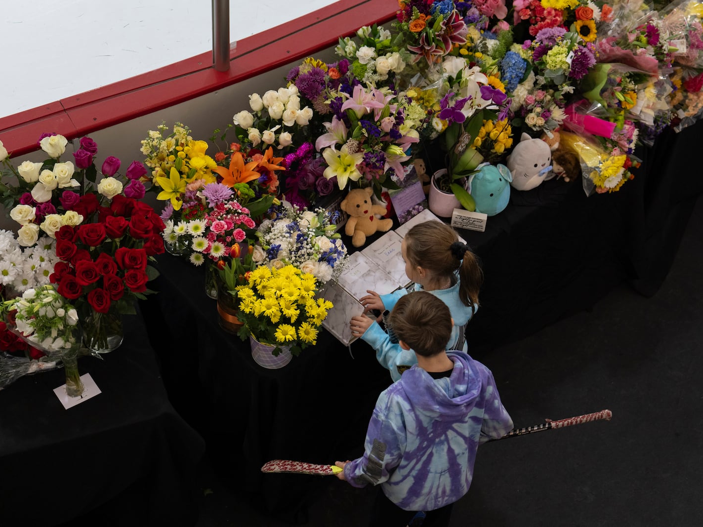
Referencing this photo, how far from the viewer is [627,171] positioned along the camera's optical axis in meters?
2.95

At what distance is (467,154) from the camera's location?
99.5 inches

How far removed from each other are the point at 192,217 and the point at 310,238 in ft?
1.16

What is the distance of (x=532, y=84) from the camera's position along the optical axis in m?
2.68

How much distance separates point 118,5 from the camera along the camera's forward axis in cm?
276

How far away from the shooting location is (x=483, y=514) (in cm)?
265

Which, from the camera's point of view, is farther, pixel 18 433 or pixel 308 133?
pixel 308 133

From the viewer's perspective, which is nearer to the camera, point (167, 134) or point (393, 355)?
point (393, 355)

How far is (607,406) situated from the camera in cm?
303

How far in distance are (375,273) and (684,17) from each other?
76.8 inches

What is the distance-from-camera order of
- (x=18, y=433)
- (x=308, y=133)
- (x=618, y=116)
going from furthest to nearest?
1. (x=618, y=116)
2. (x=308, y=133)
3. (x=18, y=433)

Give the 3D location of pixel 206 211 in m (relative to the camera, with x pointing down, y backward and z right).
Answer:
(-0.15, -2.03, -0.43)

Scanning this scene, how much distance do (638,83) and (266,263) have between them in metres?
1.84

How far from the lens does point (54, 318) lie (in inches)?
67.4

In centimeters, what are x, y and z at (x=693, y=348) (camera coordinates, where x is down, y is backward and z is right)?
(41, -326, 163)

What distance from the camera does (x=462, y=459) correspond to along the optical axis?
197 cm

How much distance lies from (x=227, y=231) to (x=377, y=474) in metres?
0.82

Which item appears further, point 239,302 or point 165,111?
point 165,111

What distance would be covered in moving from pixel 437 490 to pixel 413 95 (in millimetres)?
1332

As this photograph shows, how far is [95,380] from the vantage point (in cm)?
204

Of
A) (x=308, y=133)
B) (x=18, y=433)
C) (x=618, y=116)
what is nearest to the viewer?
(x=18, y=433)

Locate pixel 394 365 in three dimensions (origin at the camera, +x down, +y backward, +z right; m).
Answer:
(0.31, -2.10, 0.13)

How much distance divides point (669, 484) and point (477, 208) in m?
1.39
